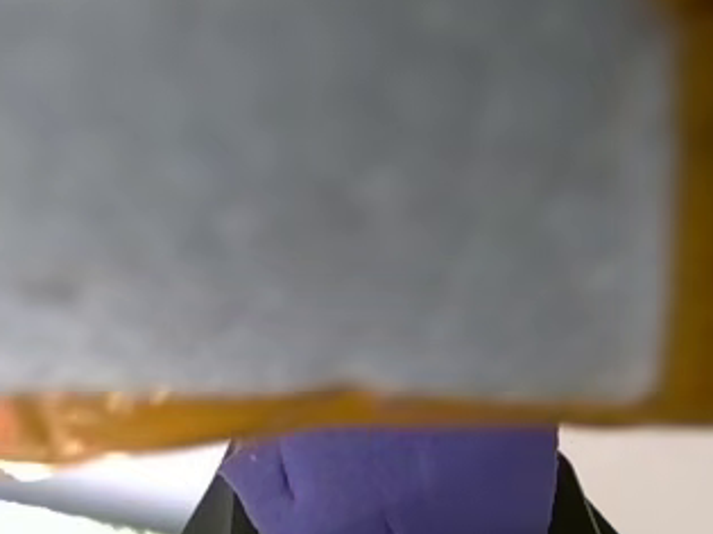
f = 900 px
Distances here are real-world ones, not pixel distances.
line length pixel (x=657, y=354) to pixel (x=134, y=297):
4 centimetres
